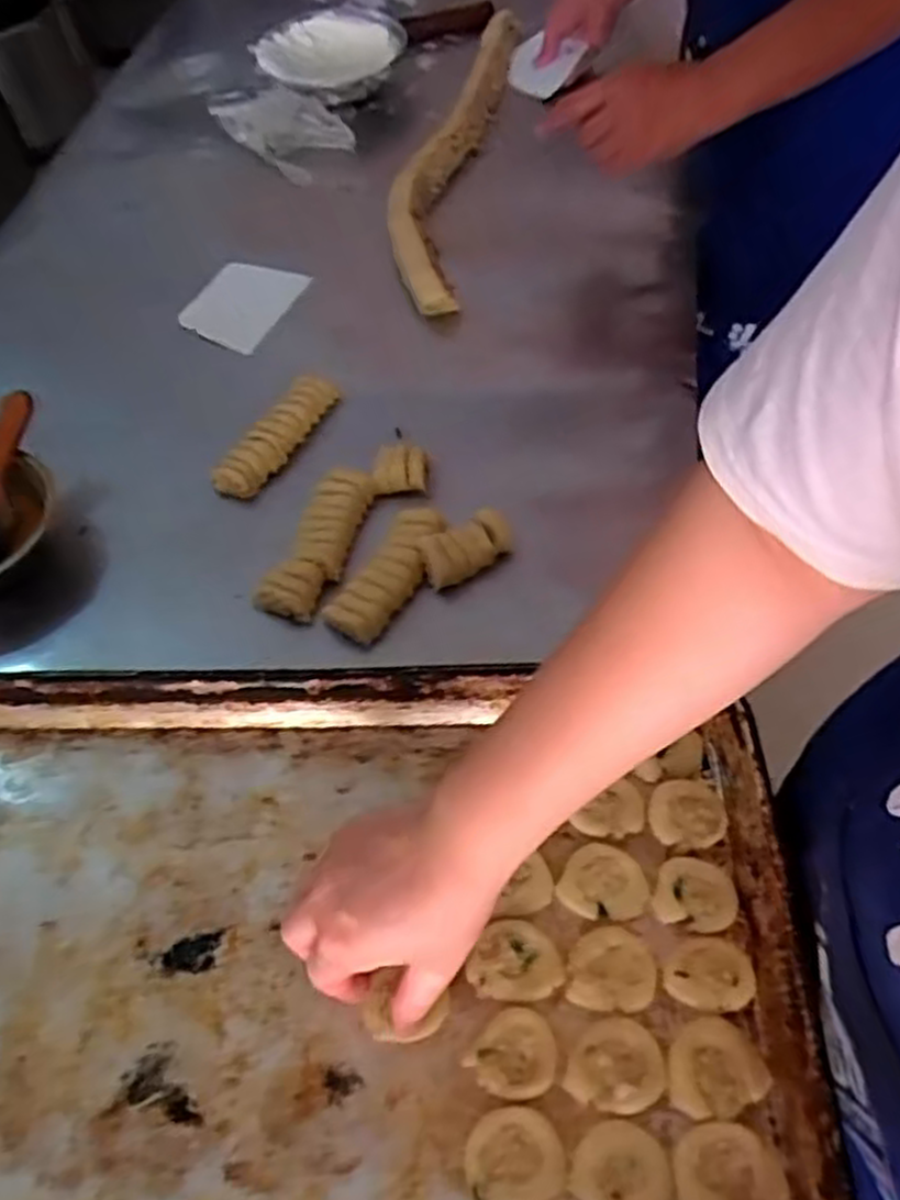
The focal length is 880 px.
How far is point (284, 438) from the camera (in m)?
0.789
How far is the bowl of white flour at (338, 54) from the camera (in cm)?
114.6
